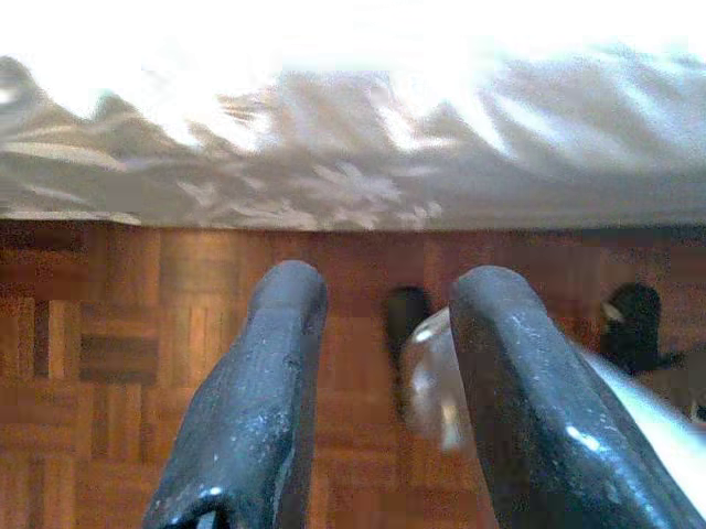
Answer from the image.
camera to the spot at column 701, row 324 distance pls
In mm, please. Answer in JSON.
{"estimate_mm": 639}
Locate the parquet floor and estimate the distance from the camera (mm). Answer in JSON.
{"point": [98, 353], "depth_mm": 720}
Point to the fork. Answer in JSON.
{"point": null}
